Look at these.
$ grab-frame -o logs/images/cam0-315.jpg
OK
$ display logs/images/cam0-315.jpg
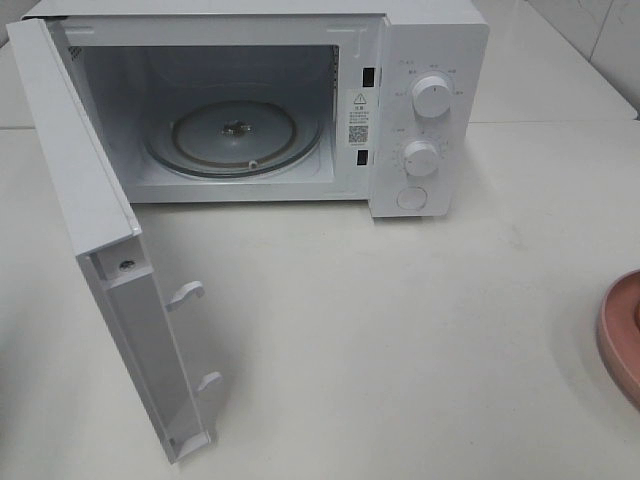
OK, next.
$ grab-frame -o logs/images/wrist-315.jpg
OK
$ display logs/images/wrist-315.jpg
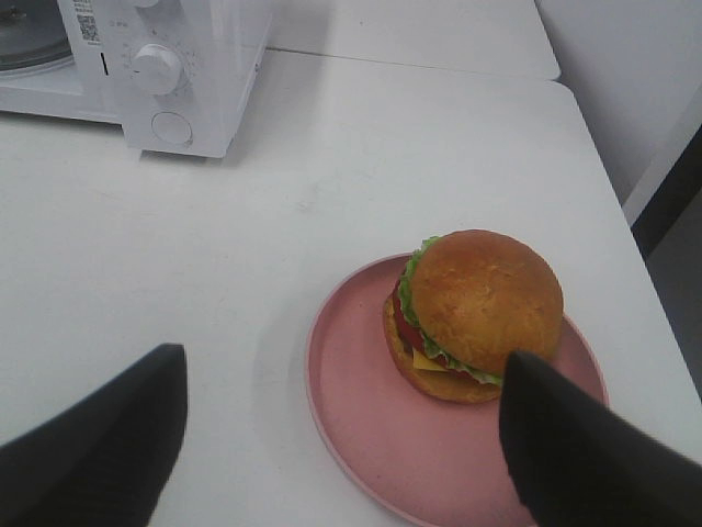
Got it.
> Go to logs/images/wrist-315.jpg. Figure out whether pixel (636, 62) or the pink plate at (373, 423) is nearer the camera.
pink plate at (373, 423)
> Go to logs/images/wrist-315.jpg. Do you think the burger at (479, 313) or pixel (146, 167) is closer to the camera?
burger at (479, 313)
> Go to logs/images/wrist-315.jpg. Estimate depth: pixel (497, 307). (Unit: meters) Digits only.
0.324
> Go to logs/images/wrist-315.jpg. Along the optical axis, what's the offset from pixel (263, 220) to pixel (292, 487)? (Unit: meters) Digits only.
-0.150
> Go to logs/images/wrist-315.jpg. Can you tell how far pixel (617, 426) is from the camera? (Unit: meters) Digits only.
0.091
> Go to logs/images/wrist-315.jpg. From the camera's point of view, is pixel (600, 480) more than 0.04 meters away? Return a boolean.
True
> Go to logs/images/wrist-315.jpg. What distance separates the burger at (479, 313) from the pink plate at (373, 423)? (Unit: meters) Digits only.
0.103
